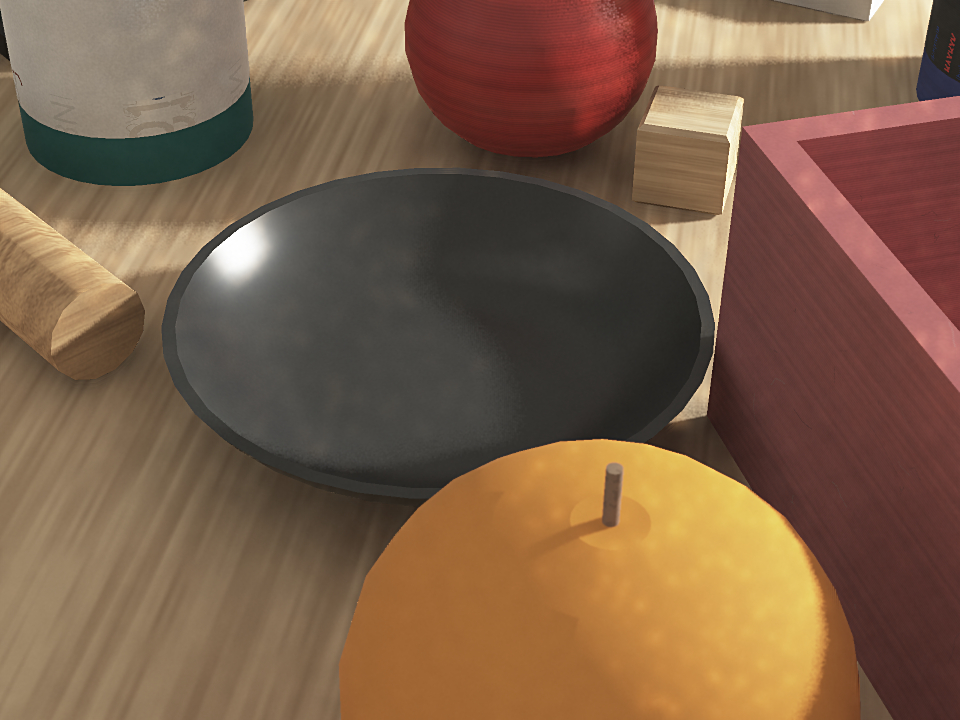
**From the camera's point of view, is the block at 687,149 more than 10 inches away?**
yes

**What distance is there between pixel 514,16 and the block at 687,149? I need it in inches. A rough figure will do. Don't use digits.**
two inches

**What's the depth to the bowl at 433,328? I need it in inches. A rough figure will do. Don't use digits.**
fifteen inches

